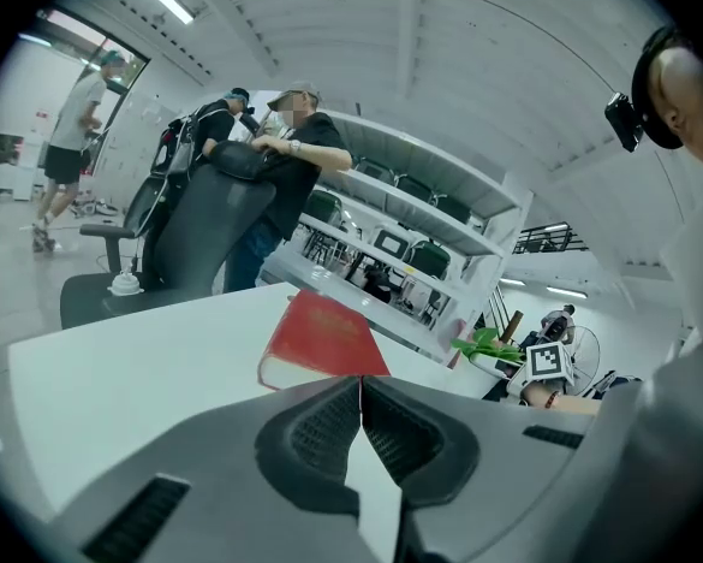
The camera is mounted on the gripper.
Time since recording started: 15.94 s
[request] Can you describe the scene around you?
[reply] You are in a bright, white-walled workspace, with your gripper pointed at a book on a white table. Beyond it are an office chair, tall white shelves holding dark bins, and several people standing or walking. Off to the right are a green plant, a fan and a cube with a black-and-white marker.
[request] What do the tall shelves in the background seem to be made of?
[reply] White-painted metal
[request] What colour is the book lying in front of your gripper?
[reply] Red
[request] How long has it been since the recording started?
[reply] It has been 15.94 seconds since the recording started.
[request] Which is further off, the point at (488, 161) or the plant near (487, 344)?
[reply] Of the point at (488, 161) and the plant near (487, 344), the one farther from the camera is the point at (488, 161).
